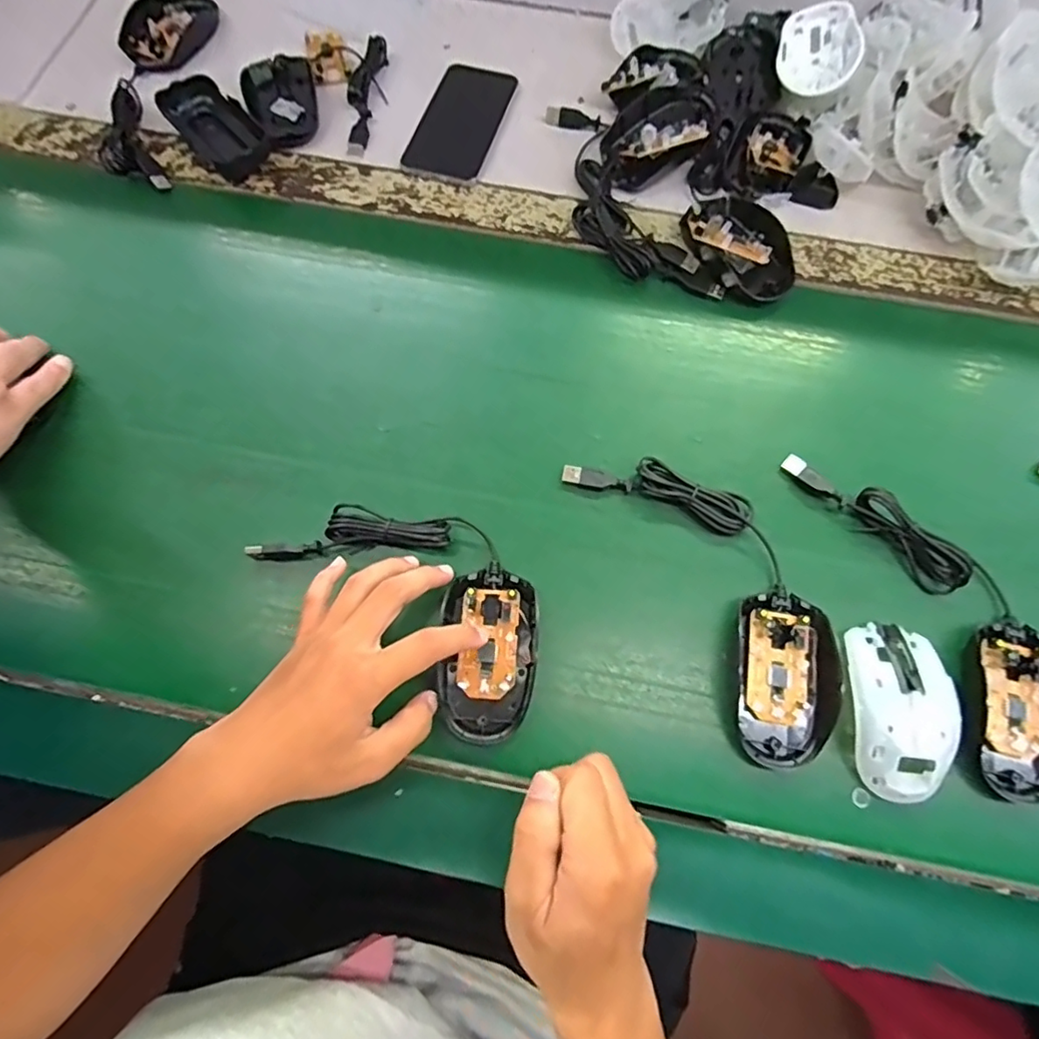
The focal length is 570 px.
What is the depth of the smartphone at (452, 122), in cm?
51.2
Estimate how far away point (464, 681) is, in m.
0.364
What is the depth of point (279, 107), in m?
0.501
